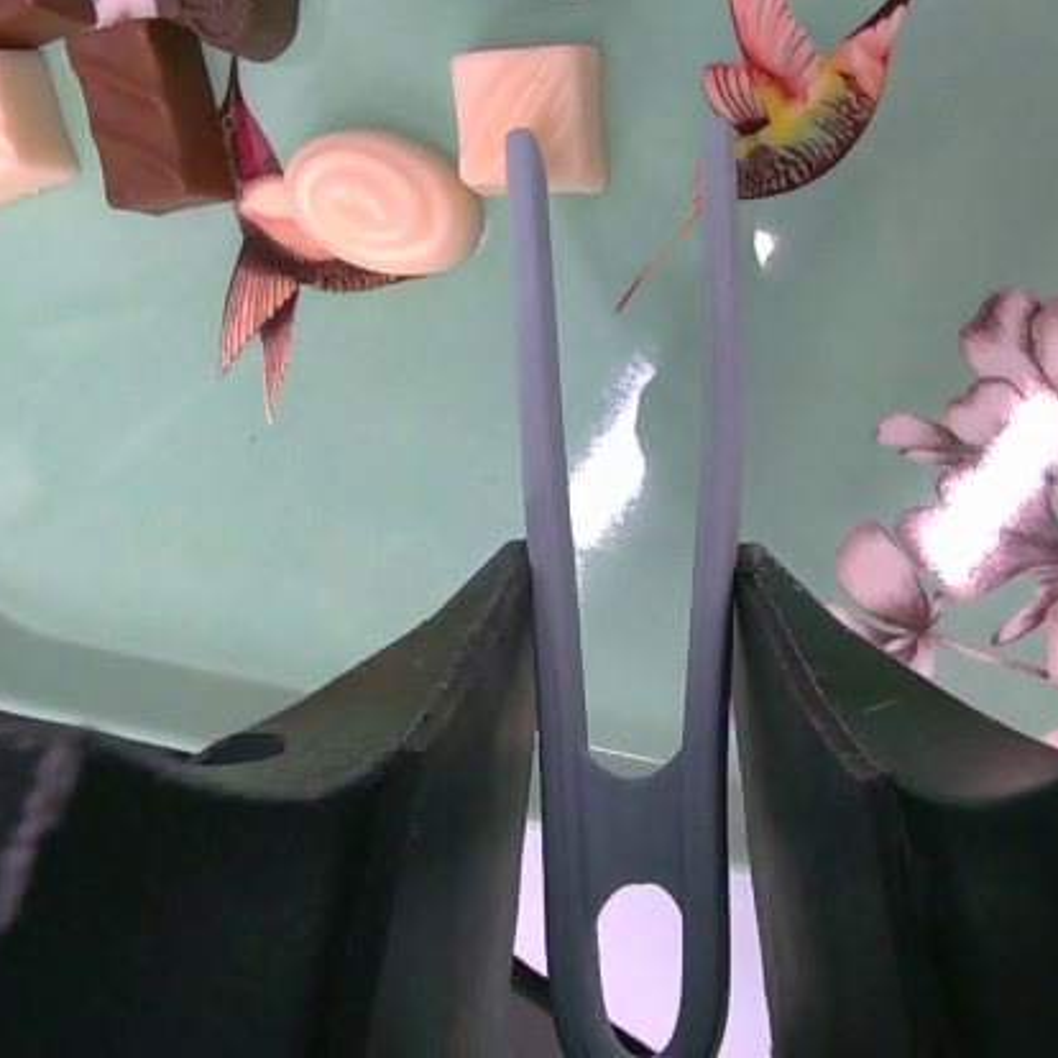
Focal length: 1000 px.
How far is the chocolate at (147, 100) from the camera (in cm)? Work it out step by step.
True size ≈ 3.4 cm
Endpoints: (127, 21), (174, 207)
Size in the image = sqrt((174 - 127)^2 + (207 - 21)^2) = 192 px
Distance from the camera = focal length * true size / size in the image = 1000 * 3.4 / 192 = 17.7 cm
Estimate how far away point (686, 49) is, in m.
0.18
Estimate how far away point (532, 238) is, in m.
0.17
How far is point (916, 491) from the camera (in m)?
0.20
